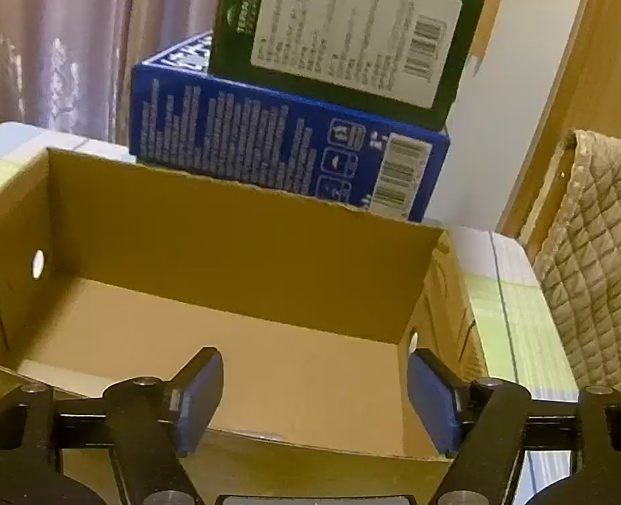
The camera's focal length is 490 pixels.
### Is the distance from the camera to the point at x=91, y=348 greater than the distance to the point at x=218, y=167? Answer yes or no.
no

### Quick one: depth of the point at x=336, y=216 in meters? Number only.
0.380

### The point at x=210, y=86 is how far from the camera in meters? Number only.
0.397

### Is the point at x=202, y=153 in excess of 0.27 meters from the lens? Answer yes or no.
yes

